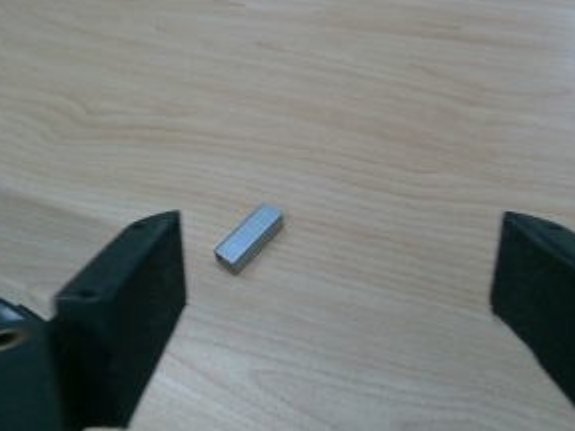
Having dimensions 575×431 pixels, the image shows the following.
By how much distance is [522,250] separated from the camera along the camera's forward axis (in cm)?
8.6

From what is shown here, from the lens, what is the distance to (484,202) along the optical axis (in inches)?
8.41

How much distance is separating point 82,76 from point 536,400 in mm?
332

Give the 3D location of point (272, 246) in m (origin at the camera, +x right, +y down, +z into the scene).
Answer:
(-0.007, 0.015, 0.209)

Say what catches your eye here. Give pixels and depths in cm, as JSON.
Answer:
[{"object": "staple block", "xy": [248, 238], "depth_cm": 20.1}]

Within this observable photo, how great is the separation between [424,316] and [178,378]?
0.103m

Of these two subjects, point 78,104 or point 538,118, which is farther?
point 78,104

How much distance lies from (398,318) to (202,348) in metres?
0.082

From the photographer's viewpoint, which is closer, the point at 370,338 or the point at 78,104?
the point at 370,338

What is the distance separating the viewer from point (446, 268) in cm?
19.3

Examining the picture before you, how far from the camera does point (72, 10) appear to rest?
15.02 inches

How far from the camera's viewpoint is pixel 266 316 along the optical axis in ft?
0.613

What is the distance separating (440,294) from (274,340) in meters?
0.073

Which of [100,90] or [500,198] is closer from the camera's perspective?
[500,198]

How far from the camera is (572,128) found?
240mm

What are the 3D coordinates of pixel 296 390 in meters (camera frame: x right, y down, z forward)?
(0.004, 0.067, 0.167)

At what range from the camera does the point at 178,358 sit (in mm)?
179

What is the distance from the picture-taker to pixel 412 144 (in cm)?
24.3
